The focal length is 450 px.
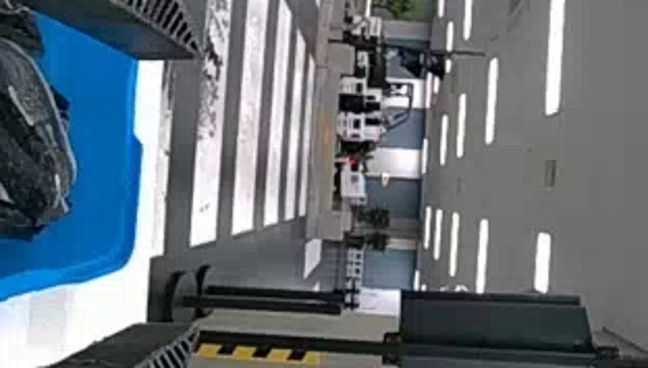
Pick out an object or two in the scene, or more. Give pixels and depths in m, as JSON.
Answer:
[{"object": "black packet", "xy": [30, 136], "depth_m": 0.286}]

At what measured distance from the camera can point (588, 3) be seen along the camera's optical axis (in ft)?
10.977

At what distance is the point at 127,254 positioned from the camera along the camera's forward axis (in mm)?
410

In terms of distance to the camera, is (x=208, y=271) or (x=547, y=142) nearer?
(x=208, y=271)

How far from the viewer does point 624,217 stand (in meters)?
2.685

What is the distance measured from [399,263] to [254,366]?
8.817 metres

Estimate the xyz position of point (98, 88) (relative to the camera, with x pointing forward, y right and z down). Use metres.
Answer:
(0.413, -0.196, -0.084)

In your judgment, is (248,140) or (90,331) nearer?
(90,331)

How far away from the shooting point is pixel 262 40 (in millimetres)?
3637

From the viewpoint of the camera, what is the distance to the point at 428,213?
33.947ft

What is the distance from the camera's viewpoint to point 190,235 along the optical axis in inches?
95.57

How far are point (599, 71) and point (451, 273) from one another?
526.7 cm

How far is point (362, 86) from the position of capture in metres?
8.170

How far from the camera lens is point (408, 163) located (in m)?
10.806

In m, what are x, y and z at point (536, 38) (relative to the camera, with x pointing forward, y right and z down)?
(4.424, 2.181, -1.495)

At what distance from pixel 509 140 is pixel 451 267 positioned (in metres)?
3.342

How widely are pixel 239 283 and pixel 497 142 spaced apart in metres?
3.914

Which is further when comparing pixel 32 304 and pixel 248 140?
pixel 248 140
